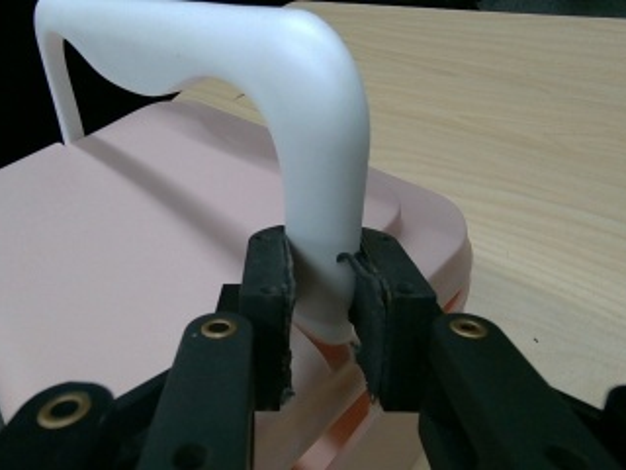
depth to the lid at pixel x=124, y=235 = 17.0 centimeters
depth to the white handle at pixel x=300, y=89 = 7.8 centimeters
depth to the surface at x=501, y=122 = 38.0 centimeters
